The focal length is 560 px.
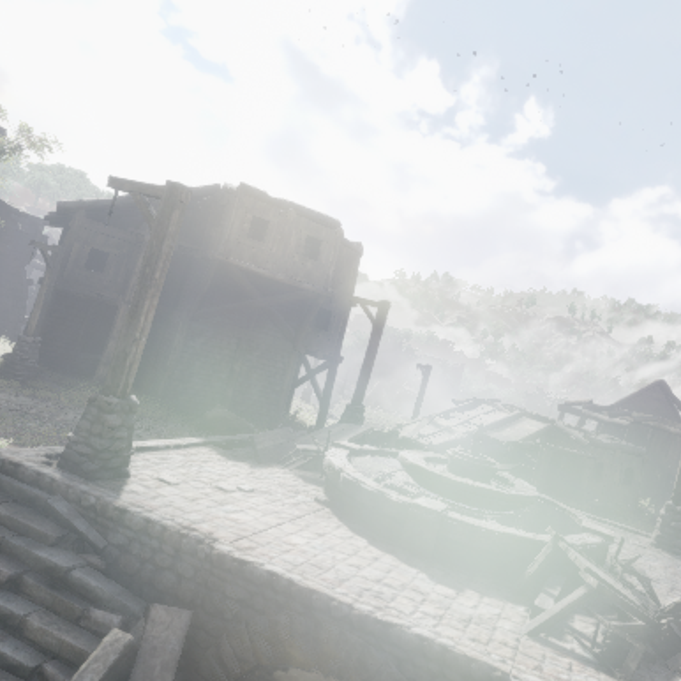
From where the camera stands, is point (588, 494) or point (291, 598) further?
point (588, 494)

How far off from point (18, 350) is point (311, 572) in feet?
63.3

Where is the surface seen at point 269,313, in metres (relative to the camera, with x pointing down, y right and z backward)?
(-1.15, -2.89, -25.31)

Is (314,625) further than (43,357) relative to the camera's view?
No

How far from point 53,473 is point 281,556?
141 inches

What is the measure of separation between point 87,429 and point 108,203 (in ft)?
60.5

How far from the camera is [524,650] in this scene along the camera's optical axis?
21.9ft

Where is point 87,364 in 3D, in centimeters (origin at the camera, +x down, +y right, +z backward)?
(112, -1114, -2769)

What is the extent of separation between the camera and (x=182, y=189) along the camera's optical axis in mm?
9672

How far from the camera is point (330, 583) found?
744 centimetres

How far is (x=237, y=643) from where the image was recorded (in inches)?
282

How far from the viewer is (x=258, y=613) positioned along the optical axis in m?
7.14

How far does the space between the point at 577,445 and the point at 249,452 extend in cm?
1876

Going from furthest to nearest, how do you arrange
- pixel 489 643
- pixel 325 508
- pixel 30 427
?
pixel 30 427, pixel 325 508, pixel 489 643

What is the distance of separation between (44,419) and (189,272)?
9.27 meters

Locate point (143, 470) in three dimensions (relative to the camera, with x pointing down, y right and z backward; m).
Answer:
(2.27, -3.30, -10.45)

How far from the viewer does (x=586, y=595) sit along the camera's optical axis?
7226 millimetres

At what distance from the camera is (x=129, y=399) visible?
32.0 ft

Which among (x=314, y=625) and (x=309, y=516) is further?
(x=309, y=516)

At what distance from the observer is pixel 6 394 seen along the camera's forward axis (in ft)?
65.8

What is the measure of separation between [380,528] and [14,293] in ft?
101

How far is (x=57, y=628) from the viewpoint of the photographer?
7.13 m

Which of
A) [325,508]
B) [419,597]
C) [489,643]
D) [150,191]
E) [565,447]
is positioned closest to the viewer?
[489,643]
